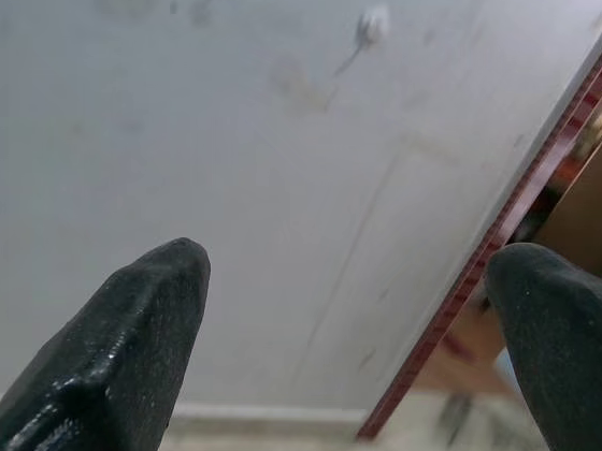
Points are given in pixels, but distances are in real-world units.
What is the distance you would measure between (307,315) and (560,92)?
713mm

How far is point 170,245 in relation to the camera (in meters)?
0.10

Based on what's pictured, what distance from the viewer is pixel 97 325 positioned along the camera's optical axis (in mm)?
65

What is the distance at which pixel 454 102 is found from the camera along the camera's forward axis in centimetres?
83.9

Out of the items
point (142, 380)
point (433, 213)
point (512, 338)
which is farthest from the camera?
point (433, 213)

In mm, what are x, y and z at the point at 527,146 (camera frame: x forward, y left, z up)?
(931, -489, 171)

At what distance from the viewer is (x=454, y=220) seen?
963mm

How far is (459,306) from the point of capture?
3.445 feet

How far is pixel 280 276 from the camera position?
89.7 cm

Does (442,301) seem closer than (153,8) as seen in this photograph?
No

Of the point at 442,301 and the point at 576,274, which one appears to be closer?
the point at 576,274

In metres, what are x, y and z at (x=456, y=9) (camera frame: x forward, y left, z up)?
(0.762, -0.273, 0.381)

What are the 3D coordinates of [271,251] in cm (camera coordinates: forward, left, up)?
(86.6, 6.0, -5.3)

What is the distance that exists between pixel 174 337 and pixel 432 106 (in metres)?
0.84

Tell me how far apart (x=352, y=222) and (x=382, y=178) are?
0.11 meters

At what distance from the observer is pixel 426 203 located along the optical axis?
0.92 meters

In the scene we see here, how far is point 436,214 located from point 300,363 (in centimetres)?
46.8

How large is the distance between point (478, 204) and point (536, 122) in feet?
0.68

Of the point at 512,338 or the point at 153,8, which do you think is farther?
the point at 153,8

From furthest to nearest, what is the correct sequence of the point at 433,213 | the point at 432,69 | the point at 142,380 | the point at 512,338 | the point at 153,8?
1. the point at 433,213
2. the point at 432,69
3. the point at 153,8
4. the point at 512,338
5. the point at 142,380

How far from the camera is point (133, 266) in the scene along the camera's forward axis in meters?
0.08

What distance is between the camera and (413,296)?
3.381 ft

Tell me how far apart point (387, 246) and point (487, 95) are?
0.36 m
